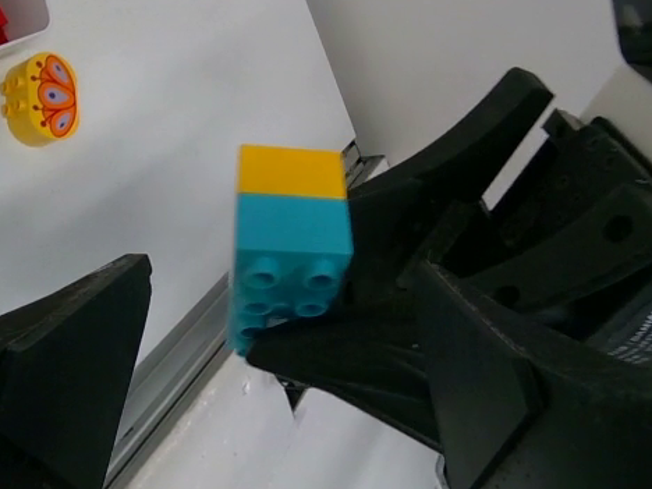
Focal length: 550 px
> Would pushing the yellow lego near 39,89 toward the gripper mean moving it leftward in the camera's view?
No.
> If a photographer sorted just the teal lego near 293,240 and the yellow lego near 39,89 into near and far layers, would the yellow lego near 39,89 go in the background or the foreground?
The background.
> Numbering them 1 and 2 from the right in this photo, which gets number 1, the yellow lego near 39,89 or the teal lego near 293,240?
The teal lego.
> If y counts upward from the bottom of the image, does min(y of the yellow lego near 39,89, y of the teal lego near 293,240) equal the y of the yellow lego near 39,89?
No.
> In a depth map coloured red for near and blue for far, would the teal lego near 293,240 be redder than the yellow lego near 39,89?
Yes.
